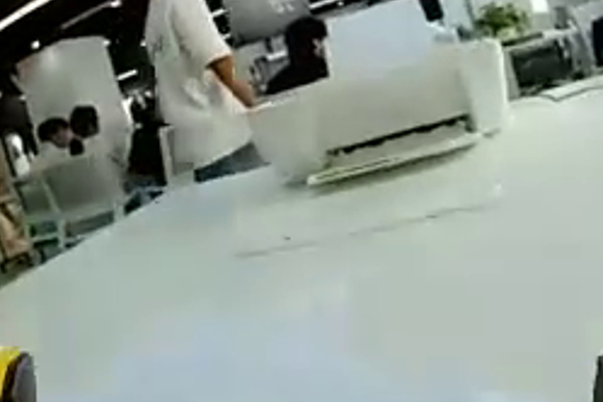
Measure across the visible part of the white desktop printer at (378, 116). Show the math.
Real span ≈ 40.5 cm
Edges: (260, 151), (504, 80)
Apparent span = √((504 - 260)² + (151 - 80)²) = 254 px
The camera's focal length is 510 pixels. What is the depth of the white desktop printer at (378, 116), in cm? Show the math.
Depth = focal length × real span / apparent span = 510 × 40.5 / 254 = 81.3 cm
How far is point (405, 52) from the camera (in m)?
1.03
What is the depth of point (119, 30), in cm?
573.5
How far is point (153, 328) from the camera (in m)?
0.40
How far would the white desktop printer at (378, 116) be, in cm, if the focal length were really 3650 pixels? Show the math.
Depth = focal length × real span / apparent span = 3650 × 40.5 / 254 = 582.0 cm
